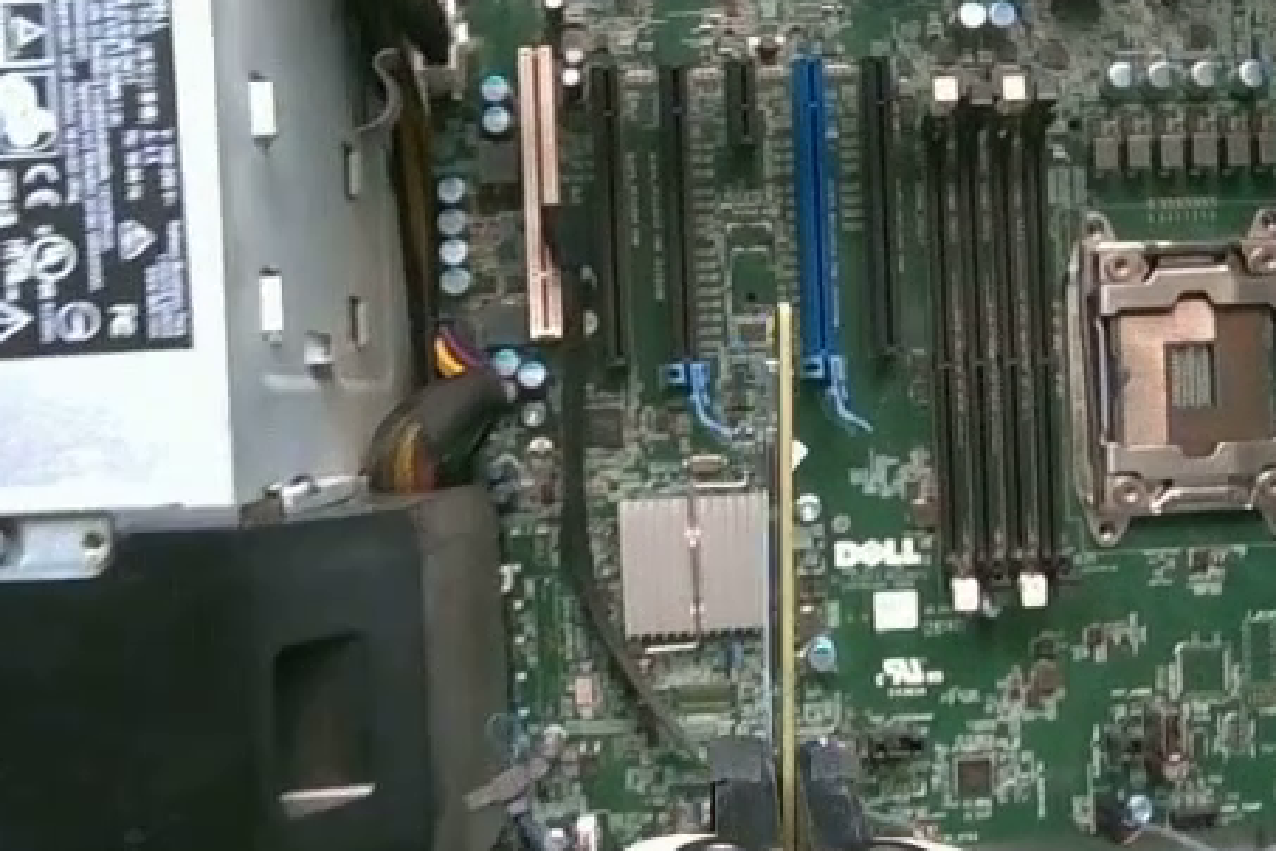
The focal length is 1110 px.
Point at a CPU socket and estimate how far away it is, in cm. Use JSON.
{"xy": [1195, 328], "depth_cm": 34.3}
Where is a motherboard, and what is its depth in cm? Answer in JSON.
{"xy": [1125, 426], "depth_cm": 34.3}
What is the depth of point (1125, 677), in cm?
34.7
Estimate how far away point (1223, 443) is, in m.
0.343
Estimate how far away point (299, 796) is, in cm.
20.4
